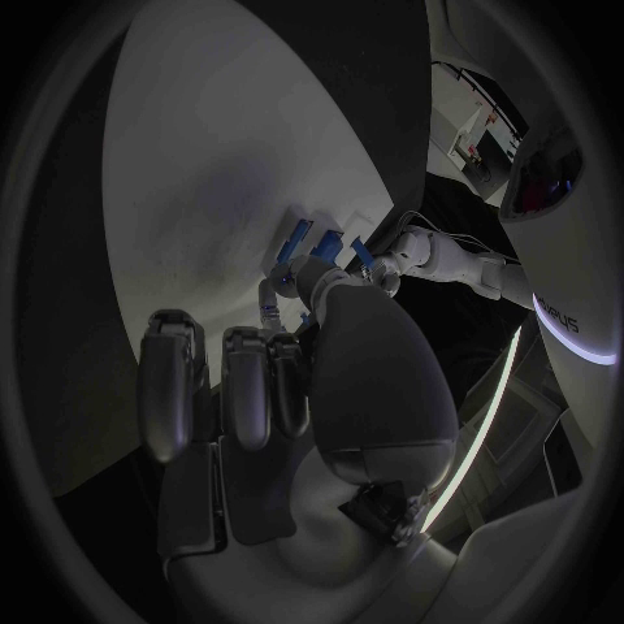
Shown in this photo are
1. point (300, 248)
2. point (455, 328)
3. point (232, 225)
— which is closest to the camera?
point (232, 225)

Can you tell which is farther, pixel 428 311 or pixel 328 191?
pixel 428 311

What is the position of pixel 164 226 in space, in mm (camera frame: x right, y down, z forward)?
(-76, -36, 70)

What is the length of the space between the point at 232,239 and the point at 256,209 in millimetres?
25

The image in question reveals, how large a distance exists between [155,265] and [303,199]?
0.390 ft

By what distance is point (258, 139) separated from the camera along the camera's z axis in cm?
7.4

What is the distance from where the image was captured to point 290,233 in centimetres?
16.1

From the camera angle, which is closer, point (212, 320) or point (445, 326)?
point (212, 320)

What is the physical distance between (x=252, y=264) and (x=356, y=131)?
133 mm

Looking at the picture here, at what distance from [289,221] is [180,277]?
0.096 metres

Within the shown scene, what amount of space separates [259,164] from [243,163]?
1.1cm

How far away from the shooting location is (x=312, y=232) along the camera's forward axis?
0.591 ft

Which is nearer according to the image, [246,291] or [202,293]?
[202,293]

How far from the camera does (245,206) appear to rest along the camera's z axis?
0.103 m

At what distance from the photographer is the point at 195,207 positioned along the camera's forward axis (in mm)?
77

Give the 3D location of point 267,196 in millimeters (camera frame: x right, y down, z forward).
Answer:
(-28, -64, 110)

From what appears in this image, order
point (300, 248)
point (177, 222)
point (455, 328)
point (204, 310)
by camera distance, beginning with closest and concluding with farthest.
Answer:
point (177, 222) < point (204, 310) < point (300, 248) < point (455, 328)

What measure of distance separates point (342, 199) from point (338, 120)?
9.0 centimetres

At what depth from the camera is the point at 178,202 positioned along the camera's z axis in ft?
0.221

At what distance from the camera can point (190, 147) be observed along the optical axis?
0.175 ft

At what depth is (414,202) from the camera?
1.497 feet

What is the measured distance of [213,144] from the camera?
6.0 cm

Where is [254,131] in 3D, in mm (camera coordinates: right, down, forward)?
(-27, -73, 69)
